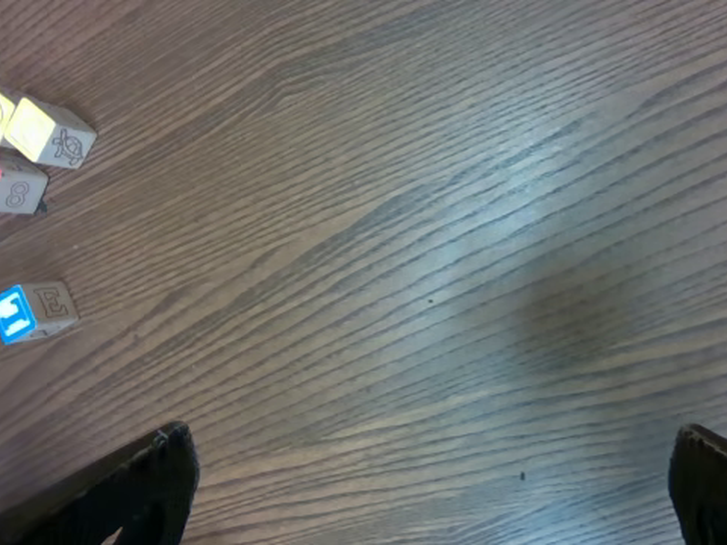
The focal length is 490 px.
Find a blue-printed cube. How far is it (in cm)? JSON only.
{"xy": [32, 311], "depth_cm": 30.7}
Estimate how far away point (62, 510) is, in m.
0.06
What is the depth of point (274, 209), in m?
0.30
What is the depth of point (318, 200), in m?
0.29
